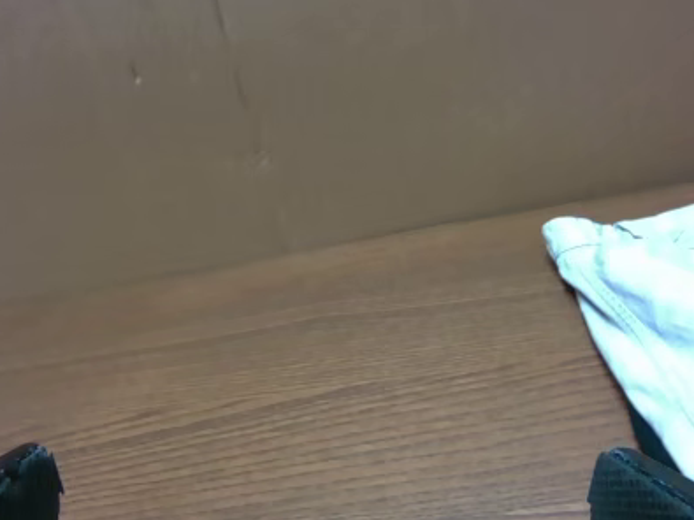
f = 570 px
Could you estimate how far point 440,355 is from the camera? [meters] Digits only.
0.423
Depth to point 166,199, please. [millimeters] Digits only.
625
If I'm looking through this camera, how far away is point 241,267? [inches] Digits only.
25.4
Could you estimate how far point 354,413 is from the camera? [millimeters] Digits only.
384
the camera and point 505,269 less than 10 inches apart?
no
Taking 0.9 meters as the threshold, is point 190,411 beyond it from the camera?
no
